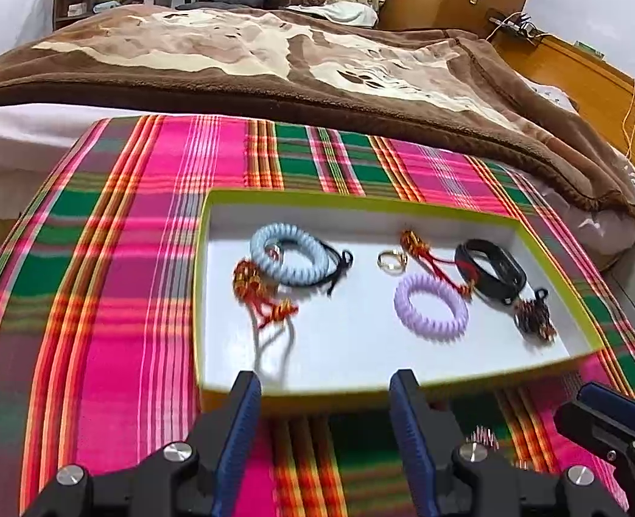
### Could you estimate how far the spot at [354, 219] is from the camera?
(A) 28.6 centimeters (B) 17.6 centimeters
(A)

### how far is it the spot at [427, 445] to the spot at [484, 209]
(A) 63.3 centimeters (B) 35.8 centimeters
(B)

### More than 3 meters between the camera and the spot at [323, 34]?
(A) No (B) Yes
(A)

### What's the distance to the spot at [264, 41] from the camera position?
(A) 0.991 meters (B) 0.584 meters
(A)

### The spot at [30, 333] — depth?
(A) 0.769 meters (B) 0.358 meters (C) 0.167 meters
(C)

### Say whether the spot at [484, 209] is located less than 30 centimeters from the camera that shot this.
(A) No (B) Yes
(A)

